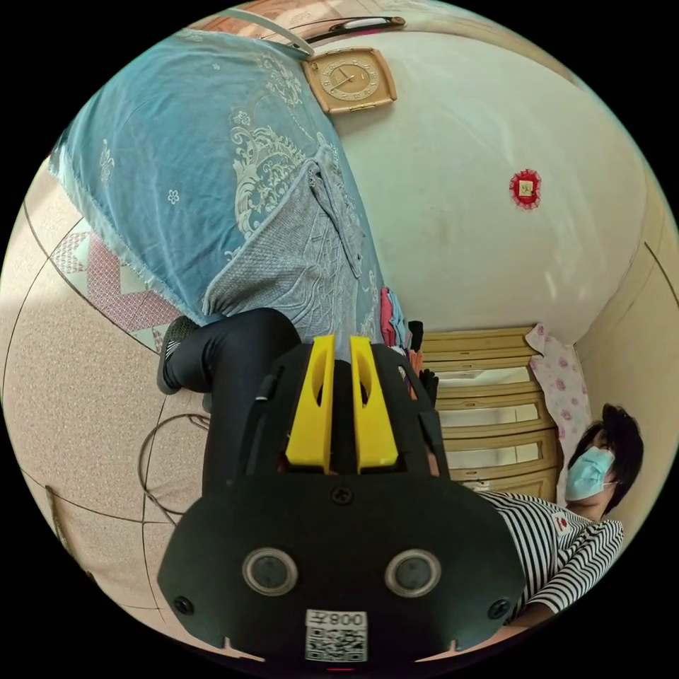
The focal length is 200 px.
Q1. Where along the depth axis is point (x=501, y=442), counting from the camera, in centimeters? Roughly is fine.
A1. 132

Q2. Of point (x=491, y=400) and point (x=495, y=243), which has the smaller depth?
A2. point (x=495, y=243)

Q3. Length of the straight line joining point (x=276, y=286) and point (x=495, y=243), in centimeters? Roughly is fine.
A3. 159

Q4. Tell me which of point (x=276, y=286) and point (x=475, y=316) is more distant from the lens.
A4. point (x=475, y=316)

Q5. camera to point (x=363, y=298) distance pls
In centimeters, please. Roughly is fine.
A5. 98

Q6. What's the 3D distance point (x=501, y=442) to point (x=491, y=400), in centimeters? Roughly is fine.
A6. 42

